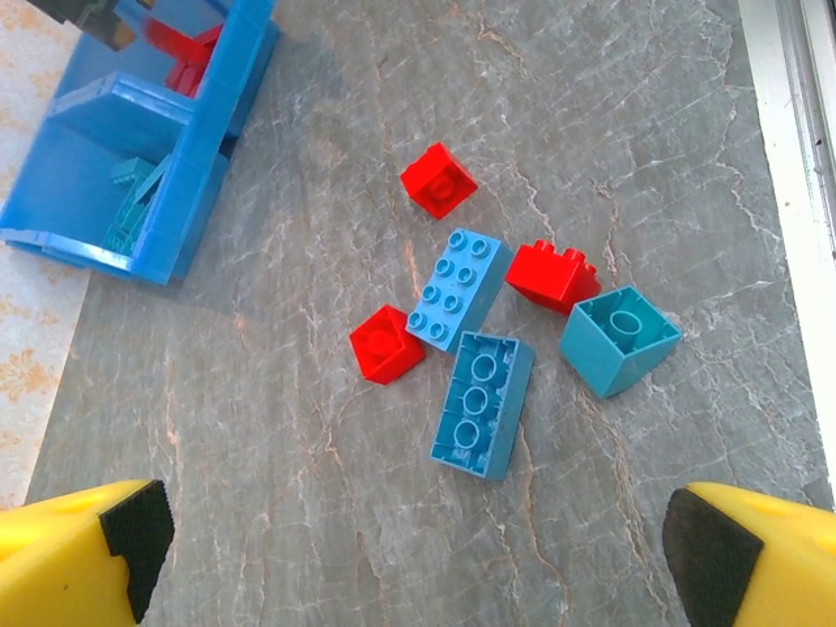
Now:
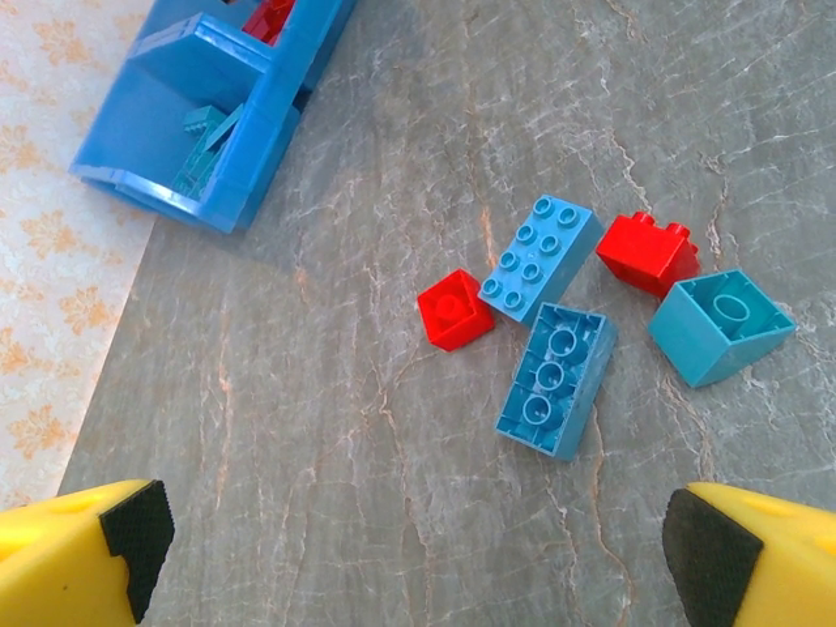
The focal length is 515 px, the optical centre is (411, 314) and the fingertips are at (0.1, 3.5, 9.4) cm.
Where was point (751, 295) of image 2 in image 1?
[643, 309]
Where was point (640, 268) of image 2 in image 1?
[544, 293]
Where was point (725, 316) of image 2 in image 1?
[621, 331]
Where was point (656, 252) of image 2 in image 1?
[556, 277]
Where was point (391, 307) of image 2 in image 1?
[328, 345]
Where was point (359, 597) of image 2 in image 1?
out of view
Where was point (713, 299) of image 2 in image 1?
[610, 316]
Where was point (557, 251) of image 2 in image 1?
[472, 281]
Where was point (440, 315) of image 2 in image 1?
[372, 351]
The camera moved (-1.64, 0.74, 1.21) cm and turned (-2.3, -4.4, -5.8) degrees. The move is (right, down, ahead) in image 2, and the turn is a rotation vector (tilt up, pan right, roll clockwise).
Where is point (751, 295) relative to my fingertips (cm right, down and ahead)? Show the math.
Same point in image 1: (643, 309)
Lens distortion: small
Corrected for the turn = (643, 309) rotated by (2.3, 4.4, 5.8) degrees = (693, 314)
Parallax in x = 693 - 751 = -58 px
Pixels from centre = 693 - 411 = 282 px
Depth = (focal length * move right - pixels from centre * move ahead) / parallax = (515 * (-1.64) - 282 * 1.21) / (-58) = (-844.6 - 341.22) / (-58) = -1185.82 / (-58) = 20.4 cm
Right of the camera ≈ 13.6 cm
Down from the camera ≈ -0.8 cm
Offset = (right, down, depth) - fingertips = (13.6, -0.8, 20.4) - (0.1, 3.5, 9.4) = (13.5, -4.3, 11.0) cm
Would closing now pinch that exact spot? no
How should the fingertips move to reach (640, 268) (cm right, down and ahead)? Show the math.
Same point in image 1: (544, 293)
Lens distortion: small
Corrected for the turn = (544, 293) rotated by (2.3, 4.4, 5.8) degrees = (590, 287)
Parallax in x = 590 - 640 = -50 px
Pixels from centre = 590 - 411 = 179 px
Depth = (focal length * move right - pixels from centre * move ahead) / parallax = (515 * (-1.64) - 179 * 1.21) / (-50) = (-844.6 - 216.59) / (-50) = -1061.19 / (-50) = 21.2 cm
Right of the camera = (x - centre x) * depth / focal length = (640 - 411) * 21.2 / 515 = 9.4 cm
Down from the camera = (y - centre y) * depth / focal length = (268 - 314) * 21.2 / 515 = -1.9 cm
Offset = (right, down, depth) - fingertips = (9.4, -1.9, 21.2) - (0.1, 3.5, 9.4) = (9.3, -5.4, 11.8) cm
Would closing now pinch that exact spot? no
